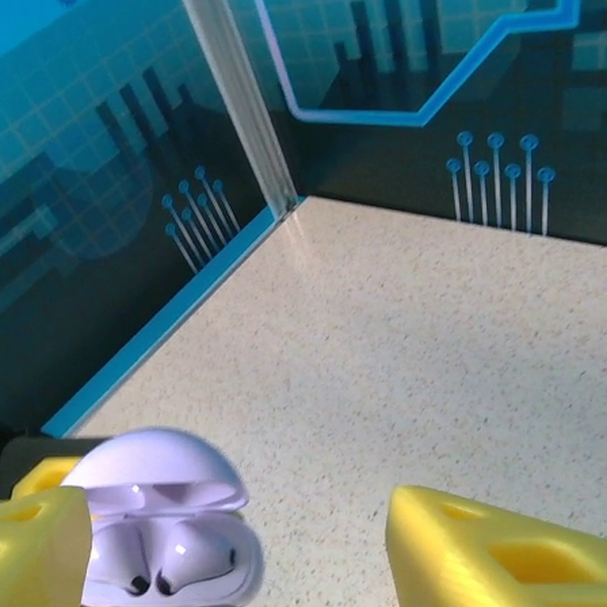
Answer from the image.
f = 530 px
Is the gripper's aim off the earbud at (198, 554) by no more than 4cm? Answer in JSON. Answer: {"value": true}
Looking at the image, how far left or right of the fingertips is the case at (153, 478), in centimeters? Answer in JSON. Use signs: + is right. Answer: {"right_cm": -2}
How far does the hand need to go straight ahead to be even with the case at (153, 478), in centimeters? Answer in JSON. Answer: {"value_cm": 2}
